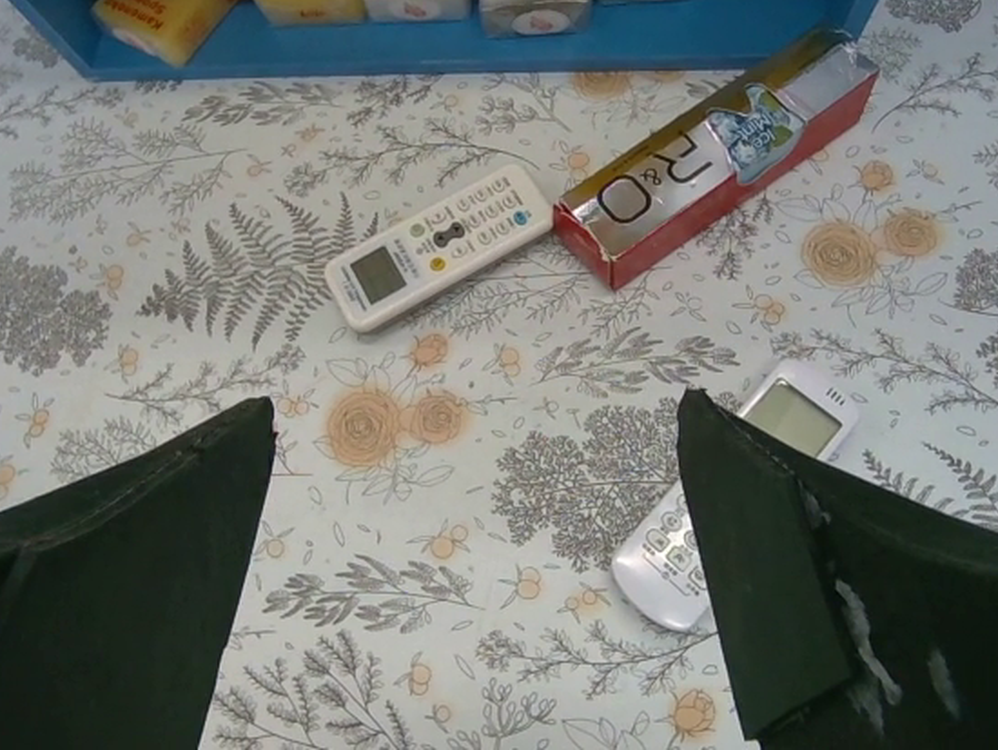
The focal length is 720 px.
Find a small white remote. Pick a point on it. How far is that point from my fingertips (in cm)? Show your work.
Where the fingertips would meet: pixel (474, 414), depth ≈ 14.9 cm
Small white remote: pixel (474, 227), depth ≈ 40.0 cm
Forward = object depth − fingertip depth = 40.0 − 14.9 = 25.1 cm
Right of the fingertips ≈ -0.3 cm
Down from the fingertips ≈ -7.2 cm
Total distance = √(forward² + right² + down²) = √(25.1² + (-0.3)² + (-7.2)²) = 26.1 cm
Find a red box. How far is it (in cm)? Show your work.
Pixel: (753, 131)
Edge pixels: (573, 254), (863, 56)
Size in pixels = √((863 − 573)² + (254 − 56)²) = 351 px
Actual size ≈ 18.8 cm
Depth = focal length × actual size ÷ size in pixels = 720 × 18.8 ÷ 351 = 38.6 cm
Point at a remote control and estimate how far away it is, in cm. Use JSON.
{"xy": [793, 405], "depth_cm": 34.8}
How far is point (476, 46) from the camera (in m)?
0.459
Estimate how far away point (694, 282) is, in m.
0.397
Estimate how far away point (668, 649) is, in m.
0.336
